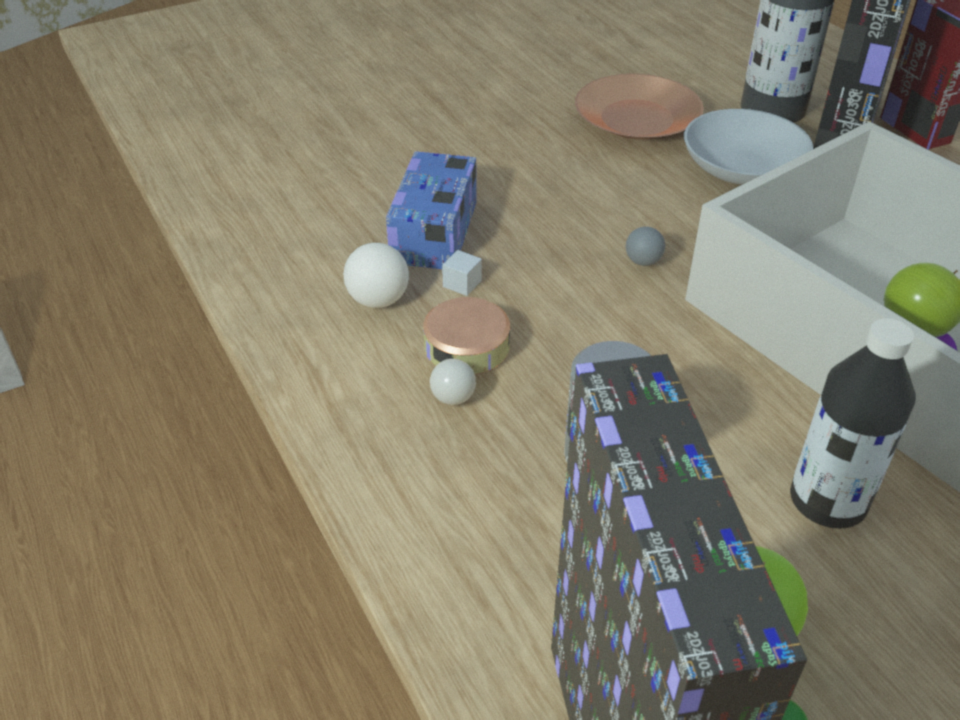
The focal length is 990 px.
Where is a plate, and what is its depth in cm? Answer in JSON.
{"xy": [638, 105], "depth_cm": 133.7}
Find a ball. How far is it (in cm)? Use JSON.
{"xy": [452, 381], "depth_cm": 90.5}
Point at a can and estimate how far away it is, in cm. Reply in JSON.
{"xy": [467, 333], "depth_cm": 95.6}
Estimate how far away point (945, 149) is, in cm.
126.2
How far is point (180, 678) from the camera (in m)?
1.419
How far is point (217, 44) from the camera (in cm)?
148.0
